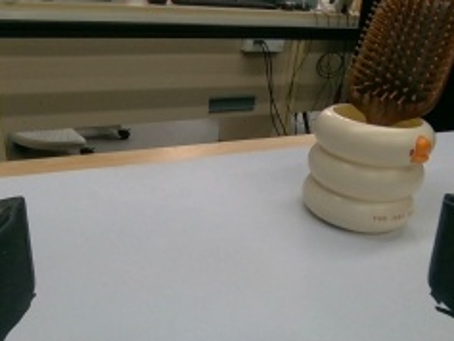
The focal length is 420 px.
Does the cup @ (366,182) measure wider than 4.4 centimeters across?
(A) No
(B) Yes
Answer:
B
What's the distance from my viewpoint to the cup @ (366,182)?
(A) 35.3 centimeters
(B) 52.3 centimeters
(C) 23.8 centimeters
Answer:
A
